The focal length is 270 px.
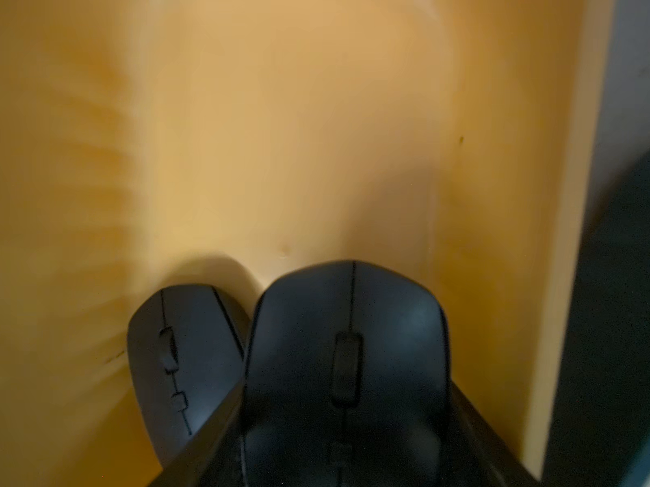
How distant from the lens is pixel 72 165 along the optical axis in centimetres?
11.8

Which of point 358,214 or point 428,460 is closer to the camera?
point 428,460

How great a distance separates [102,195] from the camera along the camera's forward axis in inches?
5.06

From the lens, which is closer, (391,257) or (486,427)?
(486,427)

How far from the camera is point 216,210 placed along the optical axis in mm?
135

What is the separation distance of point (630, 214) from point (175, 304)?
197mm

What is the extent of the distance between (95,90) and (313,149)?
9.4cm

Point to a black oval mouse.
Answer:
(347, 337)

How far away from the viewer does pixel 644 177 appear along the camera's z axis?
102mm

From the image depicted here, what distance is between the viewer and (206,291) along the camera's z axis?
0.129 m

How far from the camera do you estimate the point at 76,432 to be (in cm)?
12.9

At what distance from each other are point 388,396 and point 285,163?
0.321ft

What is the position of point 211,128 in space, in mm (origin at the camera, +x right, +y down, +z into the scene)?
(-52, -49, 129)

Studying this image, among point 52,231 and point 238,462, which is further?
point 52,231

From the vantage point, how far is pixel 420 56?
113 millimetres

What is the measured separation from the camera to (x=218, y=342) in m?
0.124

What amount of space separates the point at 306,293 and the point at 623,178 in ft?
0.474

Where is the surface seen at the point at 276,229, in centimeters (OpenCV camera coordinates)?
(-2.3, -0.6, 13.3)
